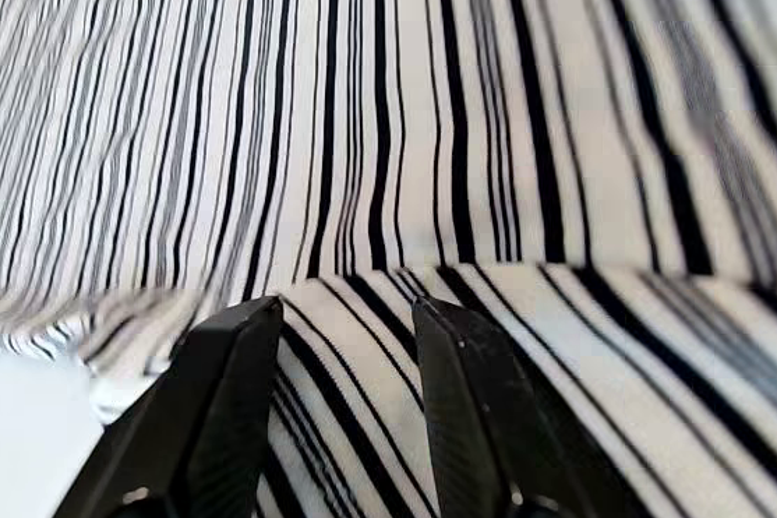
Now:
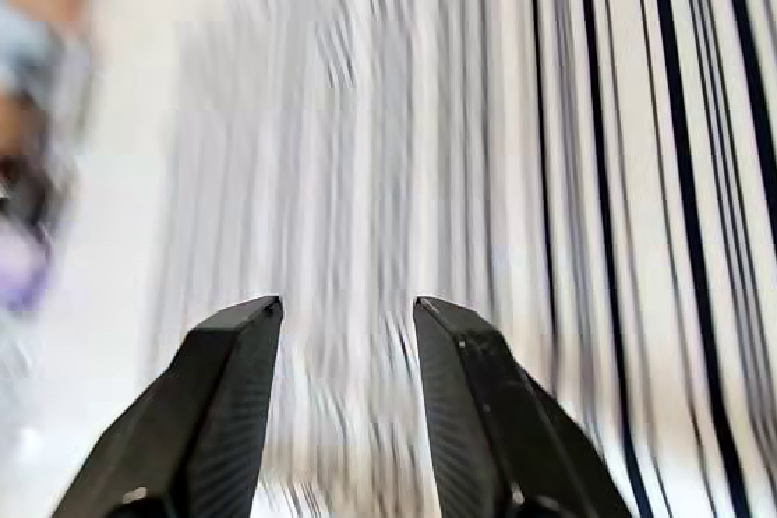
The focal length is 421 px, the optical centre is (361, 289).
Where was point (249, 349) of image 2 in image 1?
on the gripper
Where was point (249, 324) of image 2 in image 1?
on the gripper
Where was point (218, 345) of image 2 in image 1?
on the gripper
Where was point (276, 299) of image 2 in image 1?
on the gripper
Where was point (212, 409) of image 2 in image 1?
on the gripper
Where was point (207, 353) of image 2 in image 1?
on the gripper
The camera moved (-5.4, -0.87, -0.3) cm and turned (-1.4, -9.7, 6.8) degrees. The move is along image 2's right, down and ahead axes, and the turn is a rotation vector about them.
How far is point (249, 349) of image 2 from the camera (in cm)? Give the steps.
In image 1: it moves with the camera, so can't triangulate
Estimated depth ≈ 7.5 cm
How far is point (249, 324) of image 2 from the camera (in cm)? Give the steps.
In image 1: it moves with the camera, so can't triangulate
Estimated depth ≈ 7.6 cm
